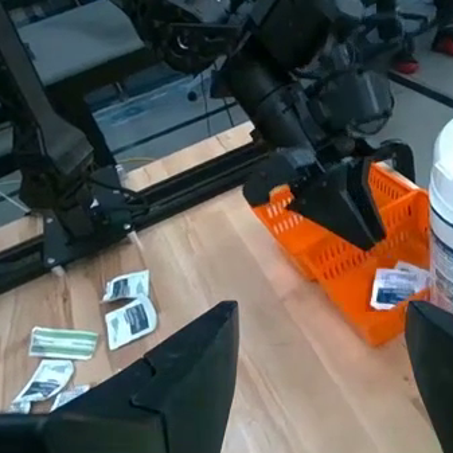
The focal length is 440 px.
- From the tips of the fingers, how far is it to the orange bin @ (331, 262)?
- I estimate 34.5cm.
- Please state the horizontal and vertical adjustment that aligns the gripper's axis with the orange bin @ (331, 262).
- It's 3.5cm to the right and 12.3cm down in the gripper's frame.
